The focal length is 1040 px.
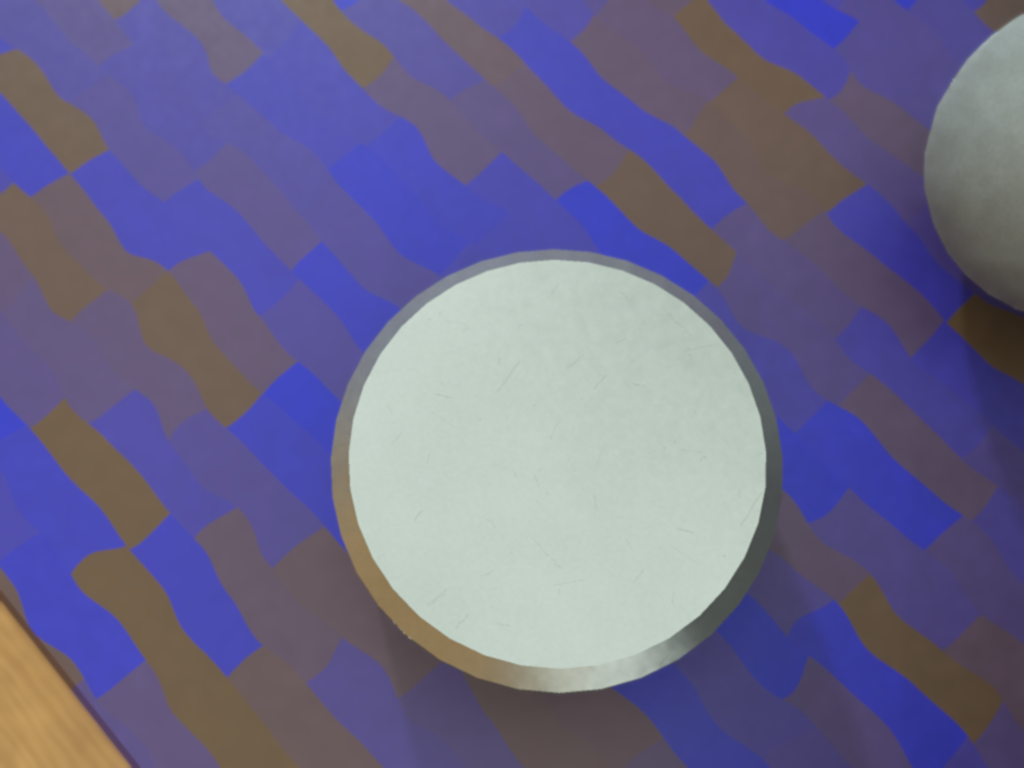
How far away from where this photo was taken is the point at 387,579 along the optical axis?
0.186 metres

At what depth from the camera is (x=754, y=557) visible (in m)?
0.188

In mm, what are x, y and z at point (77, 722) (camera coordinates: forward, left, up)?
(809, 337, -263)

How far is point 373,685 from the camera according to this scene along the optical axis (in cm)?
21.5

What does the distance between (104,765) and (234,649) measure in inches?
26.73

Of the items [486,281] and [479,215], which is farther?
[479,215]

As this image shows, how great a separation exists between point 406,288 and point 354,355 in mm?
20

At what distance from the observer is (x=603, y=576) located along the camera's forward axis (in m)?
0.186

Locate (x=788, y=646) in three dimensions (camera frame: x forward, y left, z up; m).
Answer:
(0.216, -0.057, -0.054)

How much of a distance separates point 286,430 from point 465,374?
0.054 meters

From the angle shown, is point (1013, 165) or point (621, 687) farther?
point (621, 687)

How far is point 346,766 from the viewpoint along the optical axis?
210mm

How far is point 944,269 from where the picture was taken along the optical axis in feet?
0.786

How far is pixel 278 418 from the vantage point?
23.1 centimetres

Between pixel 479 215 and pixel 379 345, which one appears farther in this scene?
pixel 479 215

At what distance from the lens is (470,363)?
0.198 metres

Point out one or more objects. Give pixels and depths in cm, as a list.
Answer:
- can (556,471): 19.1 cm

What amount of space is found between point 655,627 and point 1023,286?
3.89 inches
